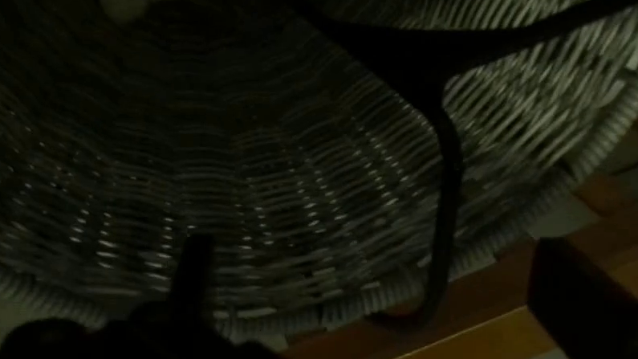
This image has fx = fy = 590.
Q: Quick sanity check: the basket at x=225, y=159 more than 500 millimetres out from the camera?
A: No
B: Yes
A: A
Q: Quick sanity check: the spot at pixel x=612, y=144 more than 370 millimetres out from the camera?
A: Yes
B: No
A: B
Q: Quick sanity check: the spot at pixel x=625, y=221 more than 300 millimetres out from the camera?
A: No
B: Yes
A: B
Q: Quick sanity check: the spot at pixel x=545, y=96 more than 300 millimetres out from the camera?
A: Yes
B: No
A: B
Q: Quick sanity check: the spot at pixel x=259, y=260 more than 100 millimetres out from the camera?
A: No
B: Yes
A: B
